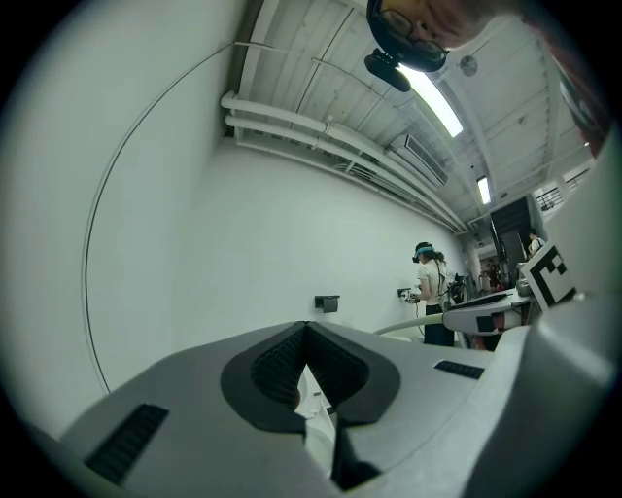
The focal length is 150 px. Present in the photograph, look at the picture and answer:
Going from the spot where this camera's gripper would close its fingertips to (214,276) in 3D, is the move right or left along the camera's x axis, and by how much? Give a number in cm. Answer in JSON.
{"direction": "left", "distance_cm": 66.4}

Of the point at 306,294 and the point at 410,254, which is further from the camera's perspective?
the point at 410,254

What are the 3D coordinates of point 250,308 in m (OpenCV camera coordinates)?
(-0.411, 0.409, 0.933)

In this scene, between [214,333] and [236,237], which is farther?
[236,237]

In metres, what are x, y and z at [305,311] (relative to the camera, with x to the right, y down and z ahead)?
(-0.032, 0.478, 1.077)

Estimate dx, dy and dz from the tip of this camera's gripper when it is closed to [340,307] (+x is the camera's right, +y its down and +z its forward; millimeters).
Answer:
(257, 449, 1093)

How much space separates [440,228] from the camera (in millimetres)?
2959

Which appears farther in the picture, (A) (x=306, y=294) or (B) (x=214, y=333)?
(A) (x=306, y=294)

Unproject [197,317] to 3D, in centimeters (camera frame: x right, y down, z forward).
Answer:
(-73.4, 44.5, 77.3)

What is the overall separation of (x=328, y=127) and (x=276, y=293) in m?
1.512

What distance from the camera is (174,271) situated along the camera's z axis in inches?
29.82

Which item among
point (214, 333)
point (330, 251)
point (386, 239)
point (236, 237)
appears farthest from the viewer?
point (386, 239)

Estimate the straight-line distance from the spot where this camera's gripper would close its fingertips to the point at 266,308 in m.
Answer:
0.992

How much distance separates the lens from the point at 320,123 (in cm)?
108.3

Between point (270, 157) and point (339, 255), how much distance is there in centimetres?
127.1

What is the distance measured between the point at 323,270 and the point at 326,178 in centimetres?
110.4

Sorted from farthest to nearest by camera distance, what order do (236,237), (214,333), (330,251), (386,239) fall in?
(386,239), (330,251), (236,237), (214,333)

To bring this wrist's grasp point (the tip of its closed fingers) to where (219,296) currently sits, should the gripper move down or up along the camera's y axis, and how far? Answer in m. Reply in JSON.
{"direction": "down", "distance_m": 0.260}

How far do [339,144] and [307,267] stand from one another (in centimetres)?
157.6

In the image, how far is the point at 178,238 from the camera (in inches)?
31.32

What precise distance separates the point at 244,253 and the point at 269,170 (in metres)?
0.885

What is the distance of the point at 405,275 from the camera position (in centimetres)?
170.9

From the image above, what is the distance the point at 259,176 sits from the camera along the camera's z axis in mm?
1277

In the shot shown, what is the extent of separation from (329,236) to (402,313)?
4.200 feet

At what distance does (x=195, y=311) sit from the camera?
77.9 cm

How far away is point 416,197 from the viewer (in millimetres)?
2237

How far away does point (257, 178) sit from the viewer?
49.59 inches
